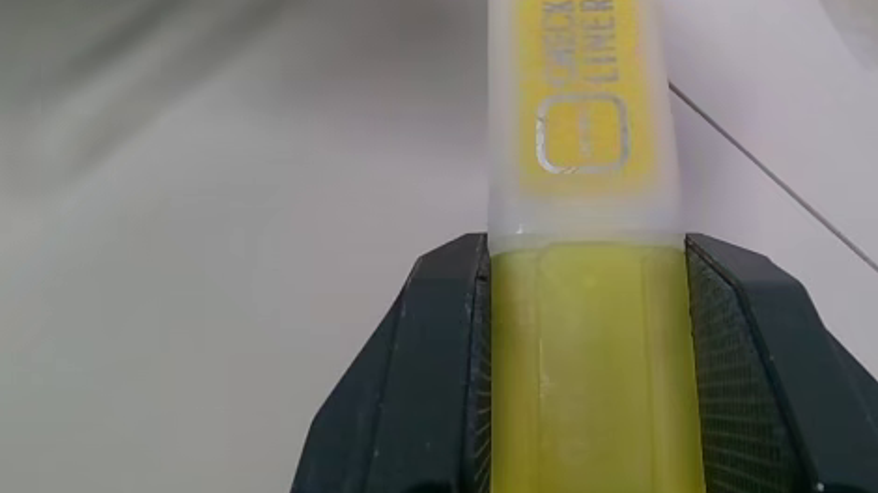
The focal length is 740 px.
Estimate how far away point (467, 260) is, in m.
0.09
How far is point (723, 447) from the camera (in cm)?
7.4
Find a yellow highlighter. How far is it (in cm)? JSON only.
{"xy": [596, 473], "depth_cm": 8.1}
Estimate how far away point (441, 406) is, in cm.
6.4
